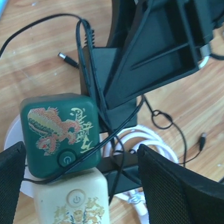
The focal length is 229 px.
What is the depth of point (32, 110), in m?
0.152
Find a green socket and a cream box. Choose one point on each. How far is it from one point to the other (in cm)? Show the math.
Green socket: at (59, 134), depth ≈ 15.8 cm
Cream box: at (73, 211), depth ≈ 16.9 cm
Difference in the image plane ≈ 5.9 cm
Depth difference = 16.9 - 15.8 = 1.1 cm
Distance = √(difference in the image plane² + depth difference²) = √(5.9² + 1.1²) = 6.0 cm
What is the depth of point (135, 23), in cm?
17.5
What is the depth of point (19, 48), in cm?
28.4
